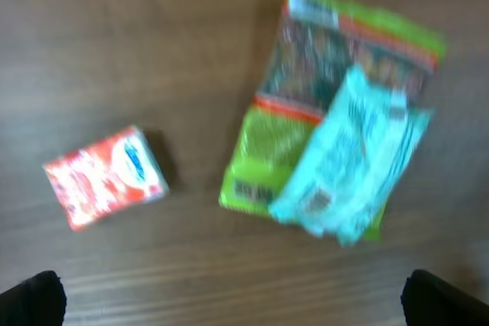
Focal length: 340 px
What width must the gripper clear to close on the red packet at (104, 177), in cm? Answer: Around 5.0 cm across.
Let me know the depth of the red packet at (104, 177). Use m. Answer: It's about 0.240 m away.
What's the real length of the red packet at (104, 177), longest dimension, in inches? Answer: Looks like 2.9 in.
